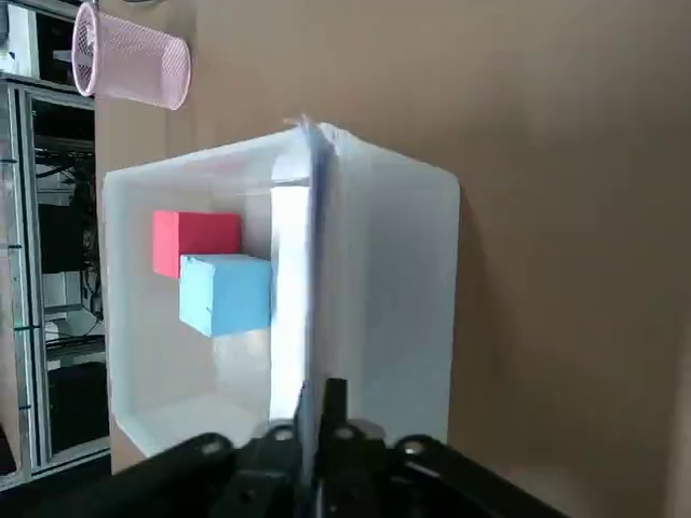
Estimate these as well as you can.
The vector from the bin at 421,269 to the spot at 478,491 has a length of 14 cm.
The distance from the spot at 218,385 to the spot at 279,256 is 19 cm.
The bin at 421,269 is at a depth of 22 cm.
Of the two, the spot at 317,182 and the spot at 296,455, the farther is the spot at 317,182.
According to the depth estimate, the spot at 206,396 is 45 cm from the camera.
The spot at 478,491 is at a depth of 9 cm.
